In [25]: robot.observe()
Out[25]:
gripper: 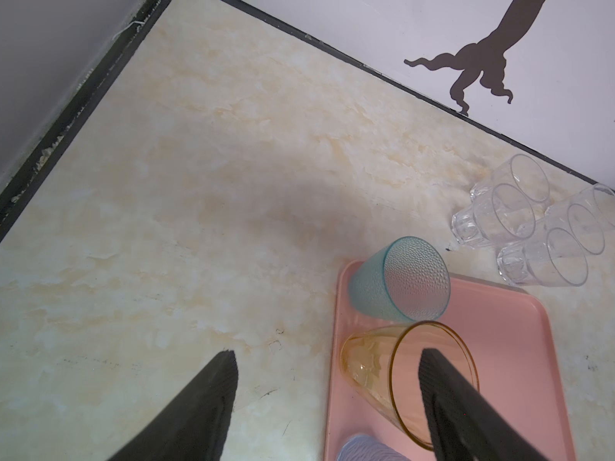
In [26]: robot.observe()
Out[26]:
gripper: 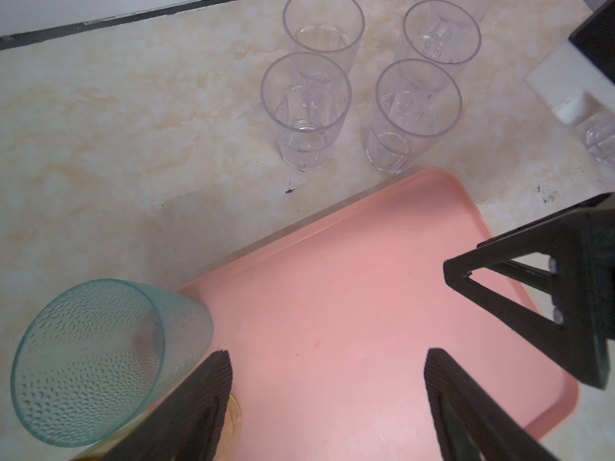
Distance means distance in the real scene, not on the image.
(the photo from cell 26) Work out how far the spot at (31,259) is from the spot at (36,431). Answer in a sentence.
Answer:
The distance is about 0.21 m.
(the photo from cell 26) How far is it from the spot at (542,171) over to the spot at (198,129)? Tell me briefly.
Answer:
Looks like 0.44 m.
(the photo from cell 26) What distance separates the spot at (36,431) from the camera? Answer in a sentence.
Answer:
Its depth is about 0.15 m.
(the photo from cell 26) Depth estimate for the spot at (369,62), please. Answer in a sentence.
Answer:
It's 0.35 m away.
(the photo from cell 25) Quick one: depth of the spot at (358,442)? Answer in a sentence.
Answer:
Its depth is about 0.28 m.
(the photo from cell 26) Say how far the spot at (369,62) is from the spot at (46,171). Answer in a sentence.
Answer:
I'd say 0.41 m.
